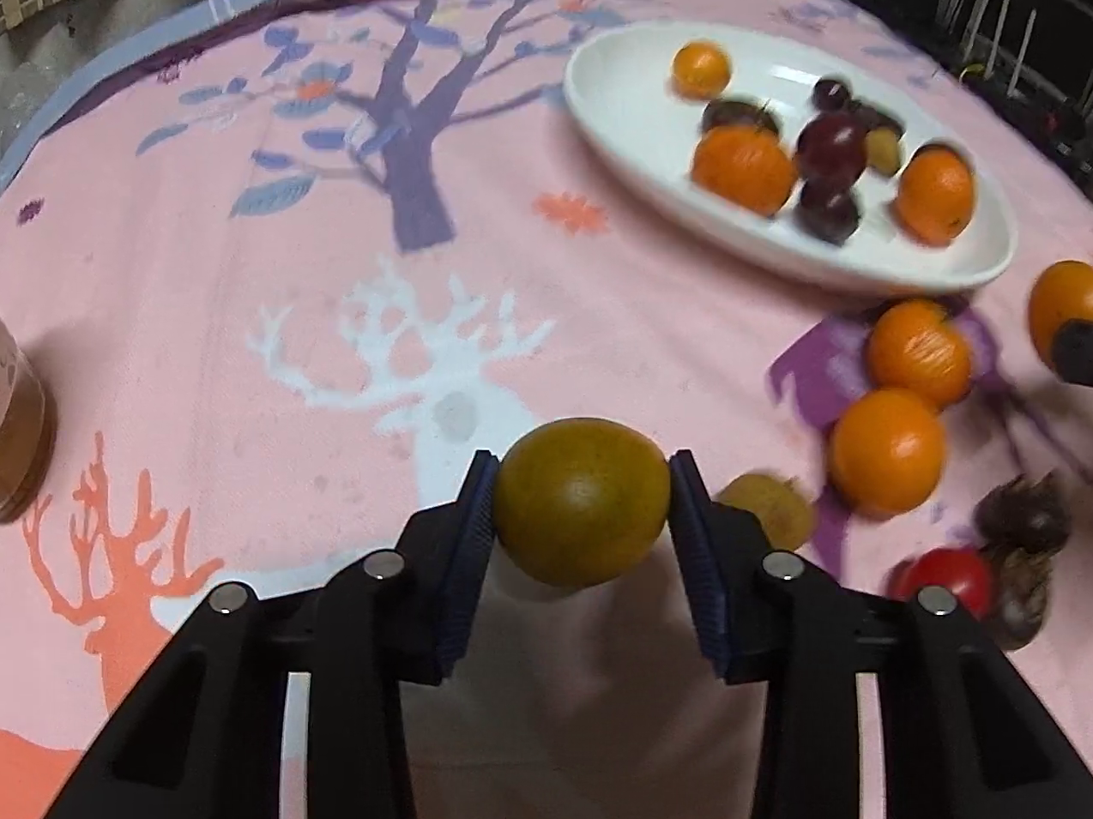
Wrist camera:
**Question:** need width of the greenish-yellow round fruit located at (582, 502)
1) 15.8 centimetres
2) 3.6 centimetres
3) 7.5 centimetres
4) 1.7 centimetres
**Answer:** 2

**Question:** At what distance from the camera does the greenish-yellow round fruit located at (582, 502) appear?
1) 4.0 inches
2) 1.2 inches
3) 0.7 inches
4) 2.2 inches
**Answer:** 1

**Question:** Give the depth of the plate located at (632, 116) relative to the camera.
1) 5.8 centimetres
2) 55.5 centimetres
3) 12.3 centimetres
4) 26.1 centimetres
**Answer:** 4

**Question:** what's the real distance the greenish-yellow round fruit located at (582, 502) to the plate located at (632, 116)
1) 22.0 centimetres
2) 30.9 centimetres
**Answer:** 1

